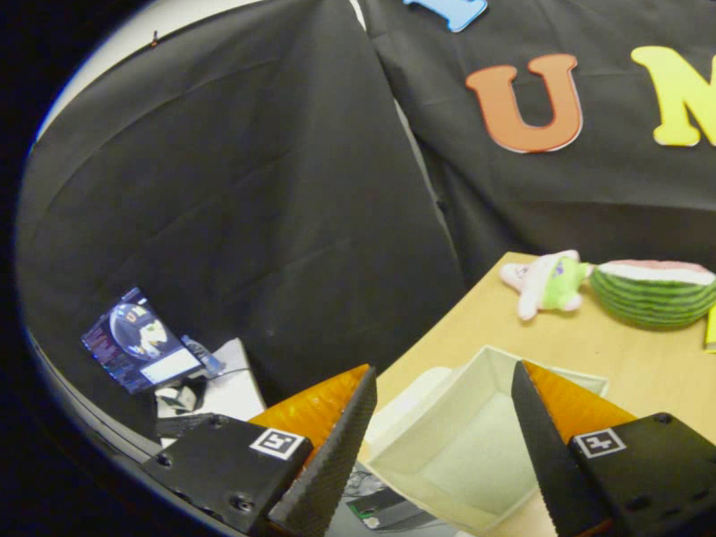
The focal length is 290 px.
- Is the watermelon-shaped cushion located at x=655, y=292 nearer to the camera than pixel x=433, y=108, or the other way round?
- The nearer one is the watermelon-shaped cushion located at x=655, y=292.
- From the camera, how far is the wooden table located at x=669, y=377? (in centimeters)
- About 22.2 centimeters from the camera.
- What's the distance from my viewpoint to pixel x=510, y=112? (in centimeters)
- That's 52.6 centimeters.
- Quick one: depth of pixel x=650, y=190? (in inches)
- Maybe 13.9 inches.
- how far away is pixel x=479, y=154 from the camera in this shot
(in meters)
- I'd say 0.666 meters.
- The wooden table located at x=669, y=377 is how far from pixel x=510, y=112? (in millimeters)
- Looks like 754 millimeters.
